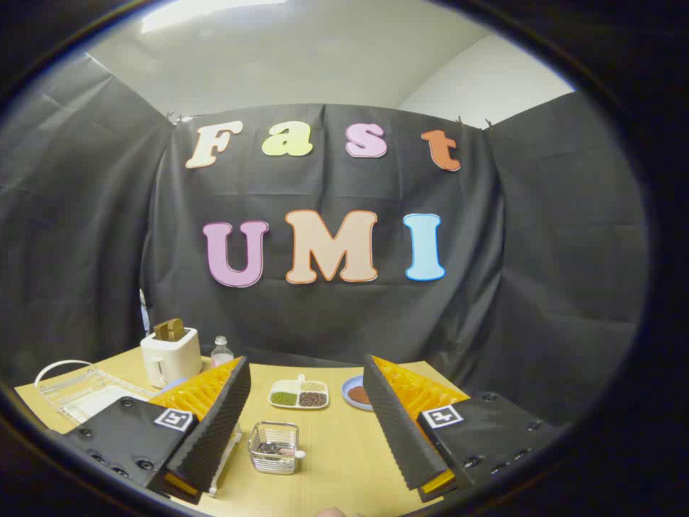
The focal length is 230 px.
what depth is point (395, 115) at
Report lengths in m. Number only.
1.069

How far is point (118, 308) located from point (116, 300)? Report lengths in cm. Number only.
4.2

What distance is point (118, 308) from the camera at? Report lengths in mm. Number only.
642

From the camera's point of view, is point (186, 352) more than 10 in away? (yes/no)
Yes.

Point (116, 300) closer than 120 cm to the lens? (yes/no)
Yes.

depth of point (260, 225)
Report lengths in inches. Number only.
36.6

